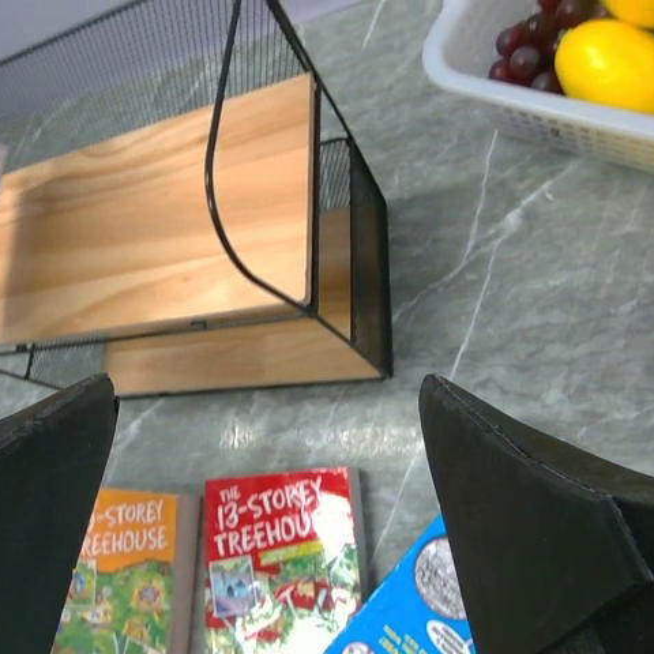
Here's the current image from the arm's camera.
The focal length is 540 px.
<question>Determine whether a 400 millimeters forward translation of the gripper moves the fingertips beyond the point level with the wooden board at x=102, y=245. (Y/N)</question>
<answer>Y</answer>
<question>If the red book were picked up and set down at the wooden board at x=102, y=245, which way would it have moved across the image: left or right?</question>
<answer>left</answer>
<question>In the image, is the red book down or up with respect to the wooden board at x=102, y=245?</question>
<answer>down</answer>
